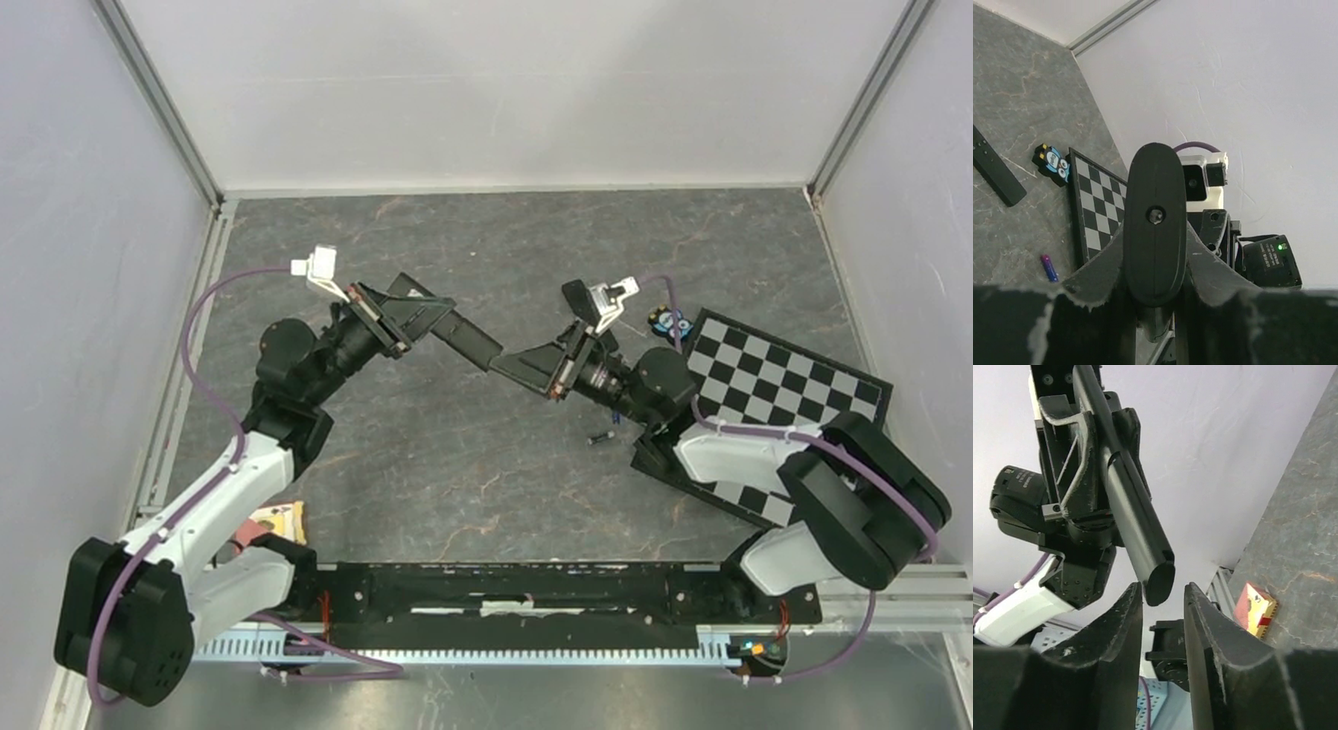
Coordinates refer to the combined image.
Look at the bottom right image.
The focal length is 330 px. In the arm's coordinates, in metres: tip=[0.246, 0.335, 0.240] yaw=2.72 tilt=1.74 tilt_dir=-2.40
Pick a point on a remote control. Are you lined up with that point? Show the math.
Remote control: pixel (1128, 512)
Spot straight below the gripper: (1163, 588)
Offset right in the picture ≈ 0.022 m (measured in the arm's xy plane; from this camera angle, the point appears left of the landing spot)
Offset up in the picture ≈ 0.014 m
Picture right, in the arm's axes = (cos(yaw), sin(yaw)) = (cos(2.72), sin(2.72)) = (-0.912, 0.409)
Picture up, in the arm's axes = (-sin(yaw), cos(yaw)) = (-0.409, -0.912)
Move = offset right · picture right + offset up · picture up = 0.022 · (-0.912, 0.409) + 0.014 · (-0.409, -0.912) = (-0.026, -0.004) m
Goal = tip + move = (0.246, 0.335) + (-0.026, -0.004) = (0.220, 0.331) m
Distance to move = √((-0.026)² + (-0.004)²) = 0.026 m
Lined up (within 0.02 m)? 0.026 ≥ 0.02, so no
